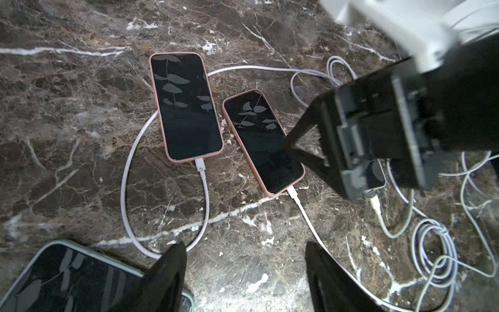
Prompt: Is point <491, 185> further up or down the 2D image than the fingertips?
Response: up

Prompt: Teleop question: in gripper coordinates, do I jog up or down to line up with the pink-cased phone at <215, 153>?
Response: down

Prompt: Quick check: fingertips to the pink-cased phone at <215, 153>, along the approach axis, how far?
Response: 14.6 centimeters

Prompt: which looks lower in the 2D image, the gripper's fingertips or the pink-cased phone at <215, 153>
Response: the gripper's fingertips

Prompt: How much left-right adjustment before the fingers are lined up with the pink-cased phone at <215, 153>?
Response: left by 3.9 centimeters

